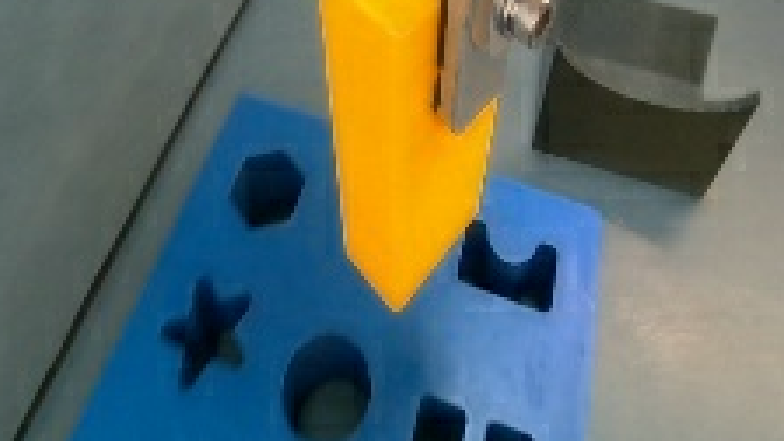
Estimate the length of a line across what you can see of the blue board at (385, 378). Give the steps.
Physical size ≈ 23.2 cm
Edges: (112, 357), (586, 395)
Size in pixels = √((586 - 112)² + (395 - 357)²) = 476 px
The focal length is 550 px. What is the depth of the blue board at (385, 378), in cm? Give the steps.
Distance = focal length · physical size / size in pixels = 550 · 23.2 / 476 = 26.8 cm
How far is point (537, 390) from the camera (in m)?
0.264
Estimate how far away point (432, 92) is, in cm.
14.1
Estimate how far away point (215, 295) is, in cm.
28.6
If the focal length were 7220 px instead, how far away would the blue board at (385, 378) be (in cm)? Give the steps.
Distance = focal length · physical size / size in pixels = 7220 · 23.2 / 476 = 351.9 cm
